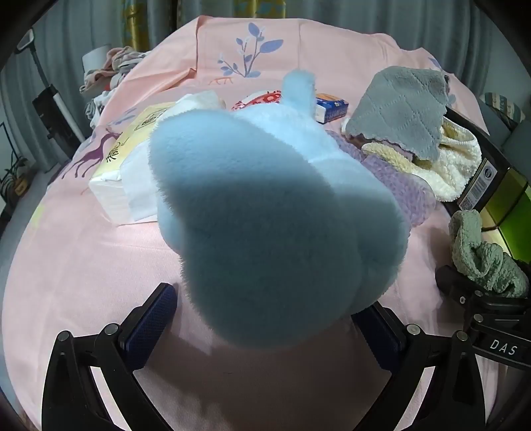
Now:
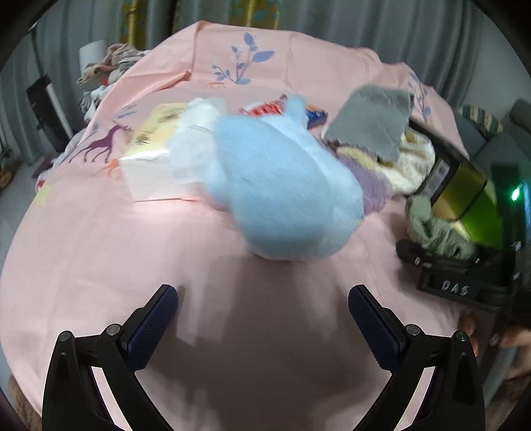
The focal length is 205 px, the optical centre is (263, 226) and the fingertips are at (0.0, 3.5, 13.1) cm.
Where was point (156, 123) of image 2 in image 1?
[133, 131]
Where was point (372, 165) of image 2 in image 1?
[408, 167]
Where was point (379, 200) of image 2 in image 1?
[419, 214]
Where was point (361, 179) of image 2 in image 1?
[395, 186]
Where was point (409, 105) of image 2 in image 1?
[444, 89]
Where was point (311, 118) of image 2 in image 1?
[329, 108]
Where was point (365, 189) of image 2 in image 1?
[400, 200]
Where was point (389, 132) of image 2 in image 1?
[424, 122]
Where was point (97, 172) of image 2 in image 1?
[85, 189]
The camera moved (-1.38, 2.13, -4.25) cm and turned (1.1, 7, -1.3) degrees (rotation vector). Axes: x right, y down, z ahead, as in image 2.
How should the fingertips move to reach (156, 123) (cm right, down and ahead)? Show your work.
In image 1: (133, 131)
Lens distortion: too large to triangulate
Estimated depth ≈ 15.1 cm
Right of the camera ≈ -9.7 cm
Down from the camera ≈ -9.4 cm
From the fingertips = (right, down, depth) − fingertips = (-9.7, -9.4, 15.1) − (0.0, 3.5, 13.1) = (-9.7, -12.9, 2.0) cm
Would closing now pinch that exact spot? no
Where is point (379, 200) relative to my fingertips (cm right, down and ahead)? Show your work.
In image 1: (419, 214)
Lens distortion: too large to triangulate
Estimated depth ≈ 17.4 cm
Right of the camera ≈ 11.2 cm
Down from the camera ≈ -2.5 cm
From the fingertips = (right, down, depth) − fingertips = (11.2, -2.5, 17.4) − (0.0, 3.5, 13.1) = (11.2, -6.0, 4.3) cm
Would closing now pinch that exact spot? no
